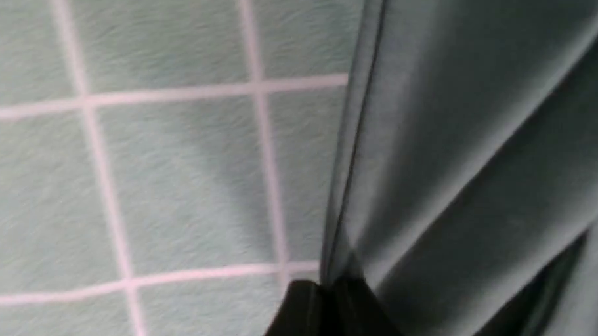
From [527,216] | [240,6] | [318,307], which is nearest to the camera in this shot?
[318,307]

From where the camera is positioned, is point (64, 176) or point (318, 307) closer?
point (318, 307)

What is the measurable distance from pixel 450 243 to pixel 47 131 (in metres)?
0.10

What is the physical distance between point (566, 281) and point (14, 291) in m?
0.14

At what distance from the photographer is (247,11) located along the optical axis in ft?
0.44

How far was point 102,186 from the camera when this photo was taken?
0.476 feet

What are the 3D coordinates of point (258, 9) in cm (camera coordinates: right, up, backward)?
(-0.9, 3.6, -13.4)

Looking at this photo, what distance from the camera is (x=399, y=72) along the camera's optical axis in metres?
0.15

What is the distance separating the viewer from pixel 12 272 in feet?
0.49

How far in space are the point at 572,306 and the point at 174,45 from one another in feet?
0.41

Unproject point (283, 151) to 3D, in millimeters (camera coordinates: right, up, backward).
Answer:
(-4, 4, -145)

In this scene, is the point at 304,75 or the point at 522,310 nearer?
the point at 304,75

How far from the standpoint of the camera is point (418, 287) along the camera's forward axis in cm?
16.1

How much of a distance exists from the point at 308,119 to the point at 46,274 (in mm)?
77

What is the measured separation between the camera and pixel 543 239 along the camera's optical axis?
0.513 ft

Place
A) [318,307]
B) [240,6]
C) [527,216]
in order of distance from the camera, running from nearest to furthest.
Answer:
[318,307] → [240,6] → [527,216]

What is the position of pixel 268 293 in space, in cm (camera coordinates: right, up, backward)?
(-0.8, -3.3, -15.8)

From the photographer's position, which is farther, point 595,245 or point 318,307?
point 595,245

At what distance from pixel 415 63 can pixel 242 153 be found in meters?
0.05

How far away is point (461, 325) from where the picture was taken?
0.535 ft

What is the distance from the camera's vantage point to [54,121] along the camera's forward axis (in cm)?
13.9

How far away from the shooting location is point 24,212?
0.14 meters
